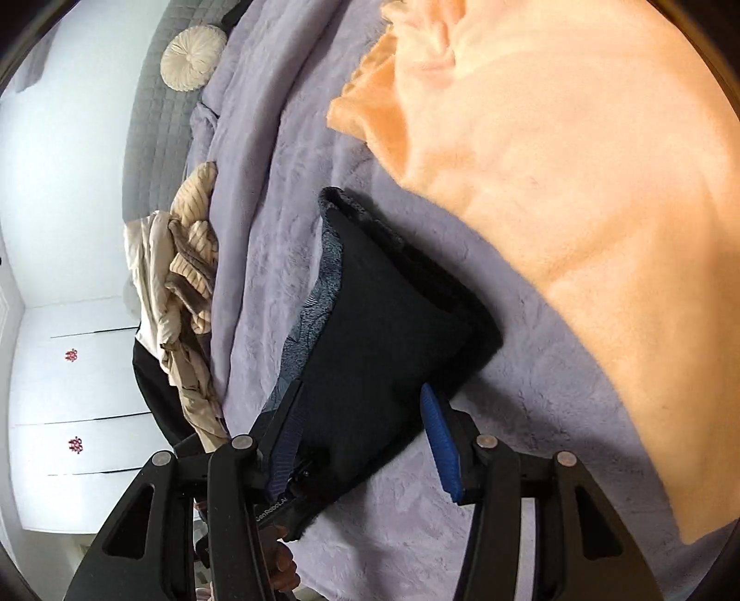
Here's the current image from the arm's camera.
### What depth does the camera see the point at (523, 102) at?
(A) 4.5 inches (B) 3.0 inches
B

### i need the depth for the point at (166, 170)
(A) 45.4 inches (B) 88.6 inches
A

### Please tell me whether the point at (407, 236) or the point at (227, 295) is farther from the camera.
(A) the point at (227, 295) (B) the point at (407, 236)
A

### Depth ordering question: the point at (484, 363) in front of the point at (158, 163) relative to the camera?
(A) No (B) Yes
B

### From the camera, how far is the point at (540, 447)?
(A) 3.9 inches (B) 6.0 inches
A

### distance from the point at (407, 236) to the point at (166, 170)?
(A) 66.6 inches (B) 35.0 inches (C) 126.5 inches (D) 240.4 inches
A

